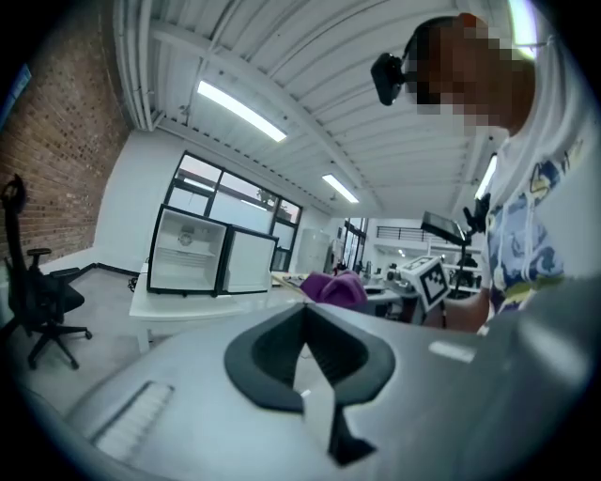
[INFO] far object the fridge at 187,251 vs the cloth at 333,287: The fridge.
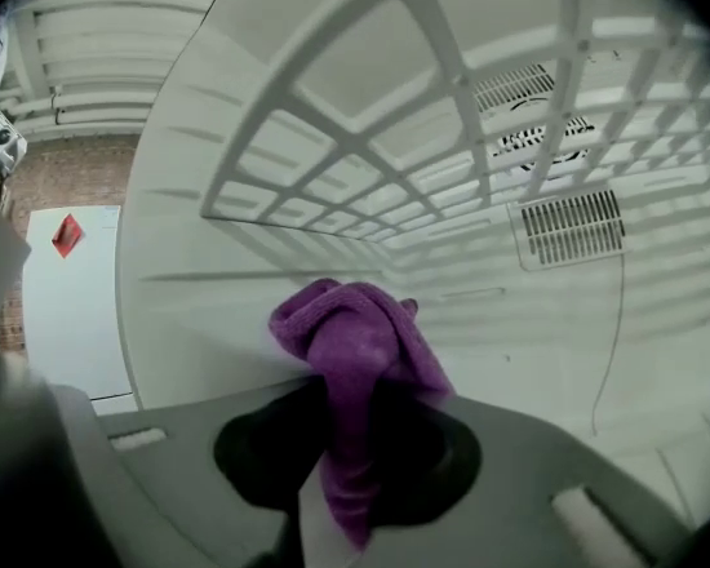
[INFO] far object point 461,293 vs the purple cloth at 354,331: Point 461,293.
